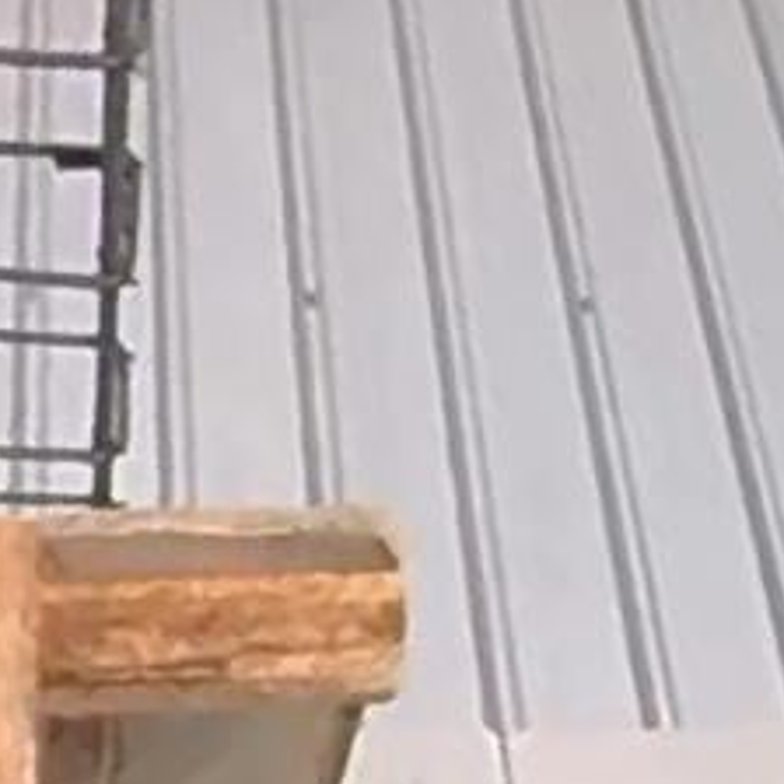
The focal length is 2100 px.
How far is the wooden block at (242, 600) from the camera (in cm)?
102.3
